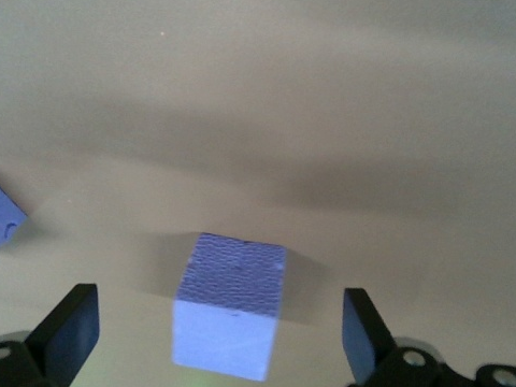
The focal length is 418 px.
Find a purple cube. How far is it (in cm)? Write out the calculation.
Position in the image: (229, 303)
Endpoints: (215, 371), (239, 240)
Apparent span = √((239 − 215)² + (371 − 240)²) = 133 px
True span ≈ 8.1 cm
Distance from the camera = focal length × true span ÷ apparent span = 418 × 8.1 ÷ 133 = 25.5 cm
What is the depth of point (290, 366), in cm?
33.7
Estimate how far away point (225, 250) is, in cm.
26.8
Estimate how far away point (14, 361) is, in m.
0.101
